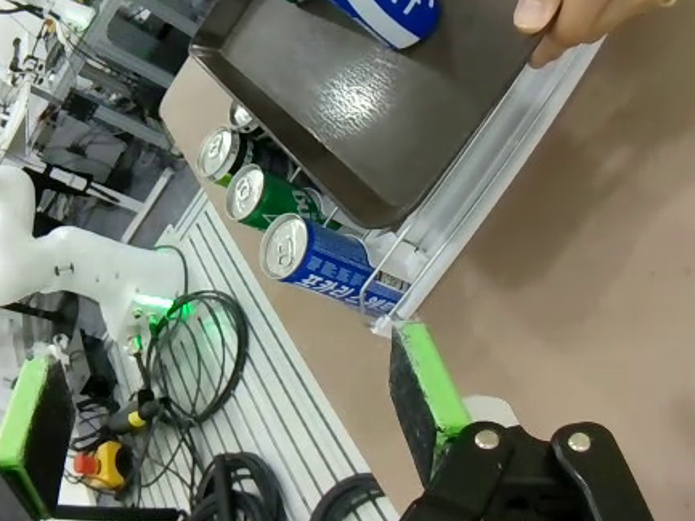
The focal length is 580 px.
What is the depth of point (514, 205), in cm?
45.5
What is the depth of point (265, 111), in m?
0.505
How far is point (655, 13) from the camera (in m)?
0.398
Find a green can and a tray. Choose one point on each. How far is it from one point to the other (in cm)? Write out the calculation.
Green can: pixel (260, 196), depth ≈ 48.1 cm
Tray: pixel (374, 119), depth ≈ 40.7 cm
Gap in the image plane ≈ 9.9 cm
Depth gap = 48.1 − 40.7 = 7.4 cm
Straight-line distance = √(gap in the image plane² + depth gap²) = √(9.9² + 7.4²) = 12.4 cm
